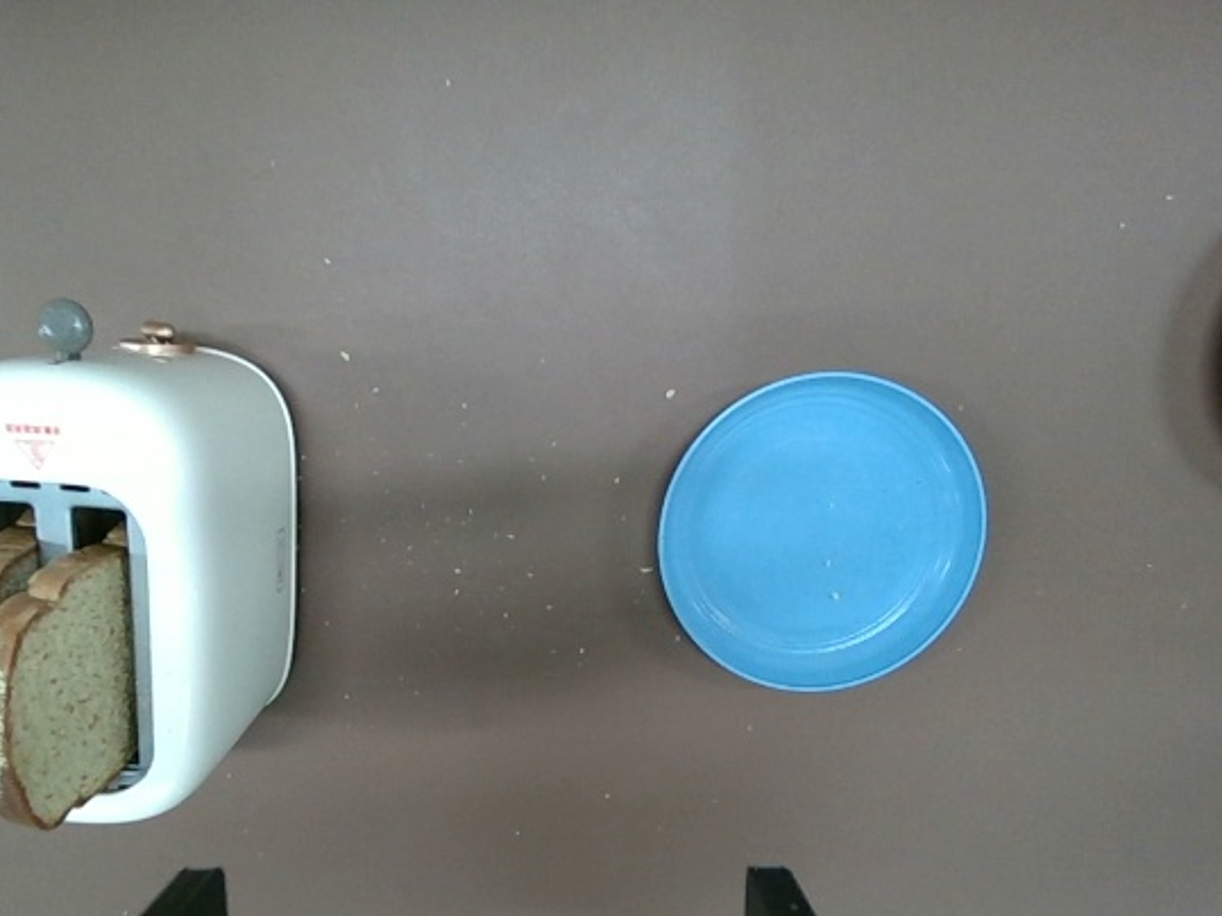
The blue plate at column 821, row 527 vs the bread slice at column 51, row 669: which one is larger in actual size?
blue plate

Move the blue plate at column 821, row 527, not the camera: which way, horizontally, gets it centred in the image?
left

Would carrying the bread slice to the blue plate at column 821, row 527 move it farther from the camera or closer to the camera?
farther

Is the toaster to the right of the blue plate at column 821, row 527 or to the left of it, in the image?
left

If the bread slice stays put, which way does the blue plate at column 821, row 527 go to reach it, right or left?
left

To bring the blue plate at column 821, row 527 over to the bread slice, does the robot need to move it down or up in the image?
down

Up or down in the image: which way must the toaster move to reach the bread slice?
down

